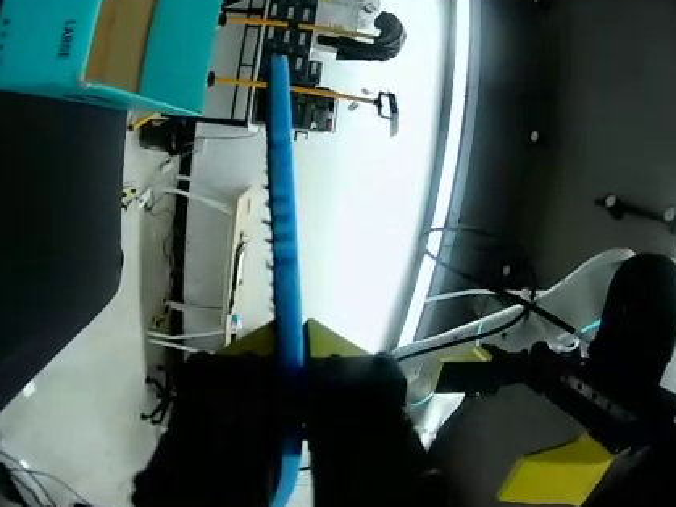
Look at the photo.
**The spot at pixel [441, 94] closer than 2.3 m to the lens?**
No.

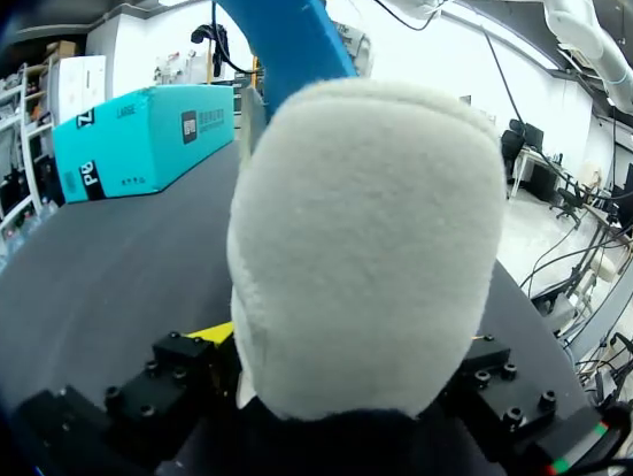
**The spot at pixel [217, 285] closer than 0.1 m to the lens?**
No.

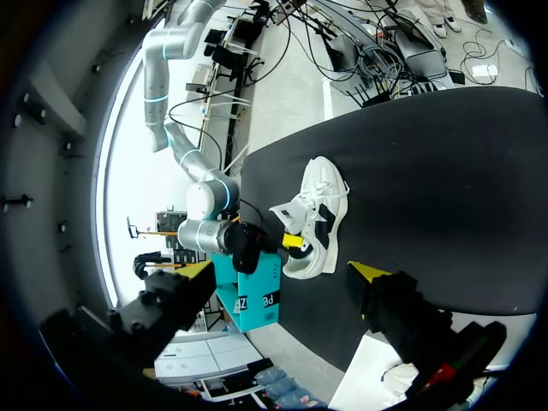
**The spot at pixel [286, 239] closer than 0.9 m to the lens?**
Yes.

